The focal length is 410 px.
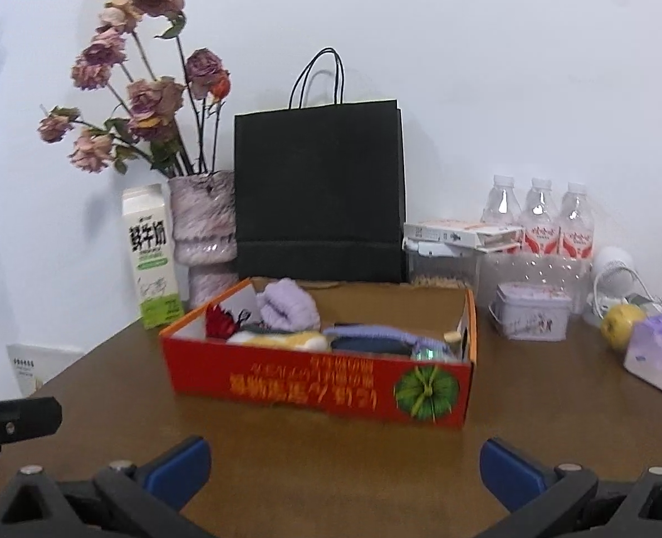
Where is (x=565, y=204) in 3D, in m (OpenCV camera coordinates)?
(0.368, -0.117, 0.580)

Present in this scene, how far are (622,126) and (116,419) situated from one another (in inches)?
32.76

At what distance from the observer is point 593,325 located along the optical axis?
0.56 metres

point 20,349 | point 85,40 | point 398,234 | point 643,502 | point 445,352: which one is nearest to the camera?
point 643,502

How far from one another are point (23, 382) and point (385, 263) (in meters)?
1.23

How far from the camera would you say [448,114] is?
61.2 cm

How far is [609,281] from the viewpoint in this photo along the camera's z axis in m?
0.54

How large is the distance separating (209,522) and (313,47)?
683 mm

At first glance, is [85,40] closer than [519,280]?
No

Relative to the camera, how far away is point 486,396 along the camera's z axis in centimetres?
39.8

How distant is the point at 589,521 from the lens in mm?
64

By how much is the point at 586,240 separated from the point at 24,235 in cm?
126.2

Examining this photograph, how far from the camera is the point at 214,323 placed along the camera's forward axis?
1.562 ft

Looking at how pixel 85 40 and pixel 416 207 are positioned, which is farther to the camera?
pixel 85 40

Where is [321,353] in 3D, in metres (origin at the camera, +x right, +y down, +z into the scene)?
(-0.009, 0.075, 0.363)

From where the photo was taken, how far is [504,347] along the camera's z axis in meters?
0.51

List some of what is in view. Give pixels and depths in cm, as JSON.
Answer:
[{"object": "black paper bag", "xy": [319, 197], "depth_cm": 58.3}, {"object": "apple", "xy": [619, 326], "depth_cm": 44.9}, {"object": "tin", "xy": [533, 312], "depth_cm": 51.8}, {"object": "lilac knitted roll", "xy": [288, 306], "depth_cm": 53.9}, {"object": "red-and-orange cardboard box", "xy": [318, 384], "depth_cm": 37.3}]

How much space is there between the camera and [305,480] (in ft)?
0.96
